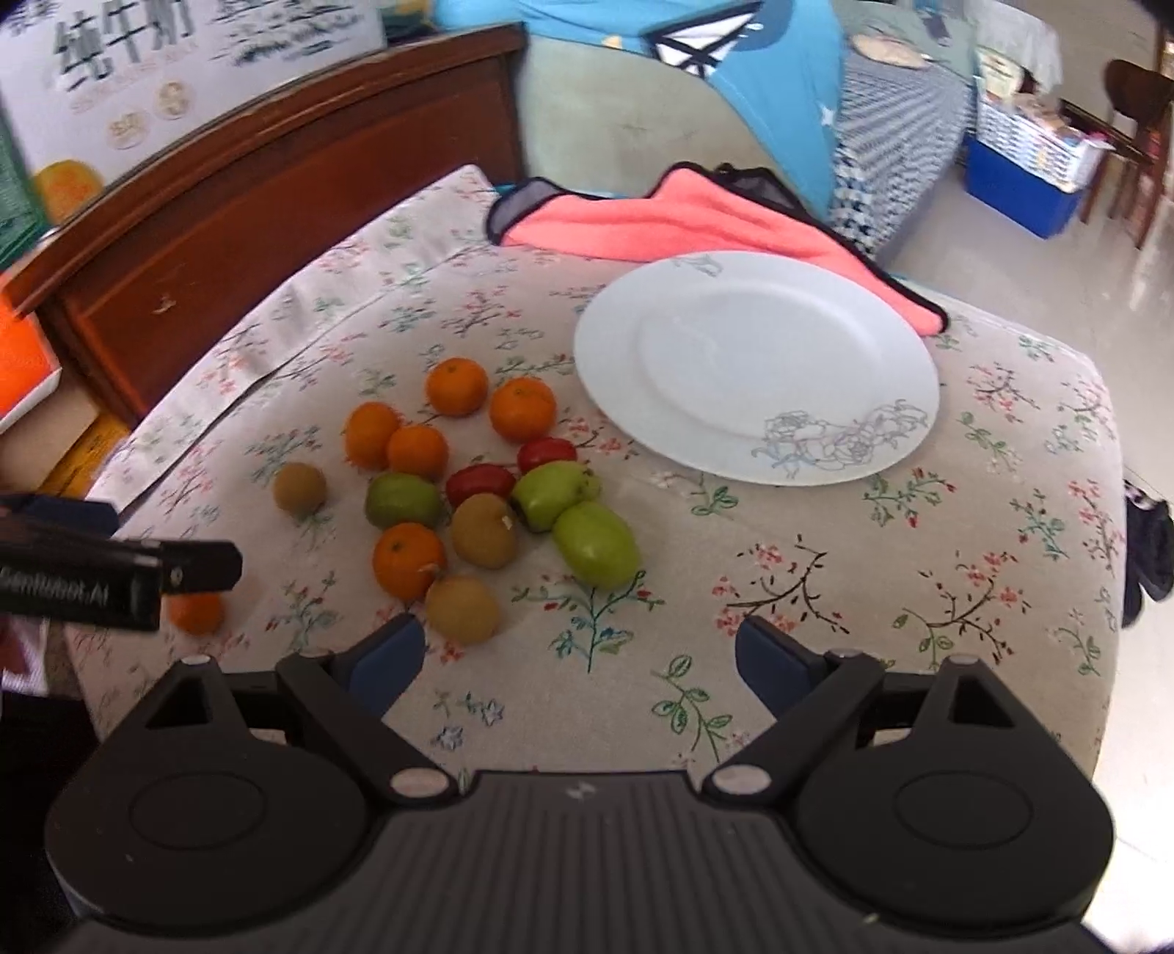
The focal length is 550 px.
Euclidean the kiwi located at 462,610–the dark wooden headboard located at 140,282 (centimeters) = 33
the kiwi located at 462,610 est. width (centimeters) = 3
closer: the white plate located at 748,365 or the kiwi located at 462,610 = kiwi
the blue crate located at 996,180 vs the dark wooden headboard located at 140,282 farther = blue crate
